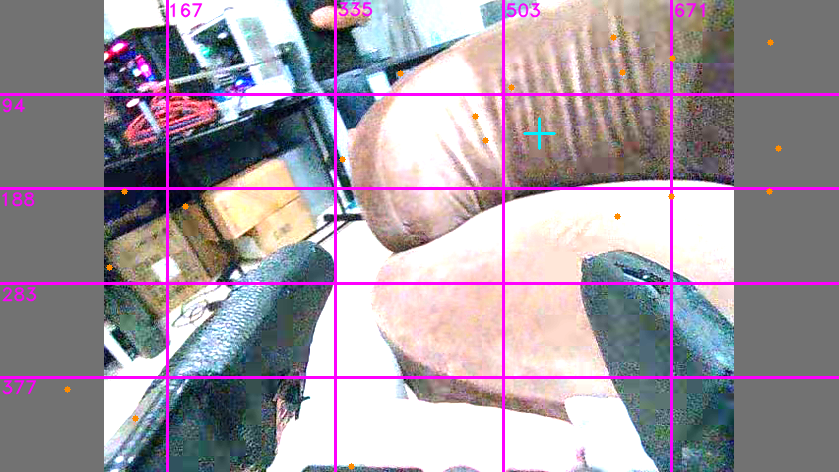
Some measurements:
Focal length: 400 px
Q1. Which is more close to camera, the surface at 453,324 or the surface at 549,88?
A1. The surface at 453,324

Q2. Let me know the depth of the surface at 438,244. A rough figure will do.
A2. 77 cm

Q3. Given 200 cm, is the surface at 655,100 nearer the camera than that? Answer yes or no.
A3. Yes

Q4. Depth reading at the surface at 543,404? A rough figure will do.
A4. 46 cm

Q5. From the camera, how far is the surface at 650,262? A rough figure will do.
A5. 8 cm

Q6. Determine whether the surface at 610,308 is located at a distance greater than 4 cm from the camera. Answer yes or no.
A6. Yes

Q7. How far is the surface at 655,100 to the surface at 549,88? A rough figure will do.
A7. 19 cm

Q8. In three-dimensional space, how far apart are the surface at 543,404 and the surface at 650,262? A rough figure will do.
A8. 43 cm

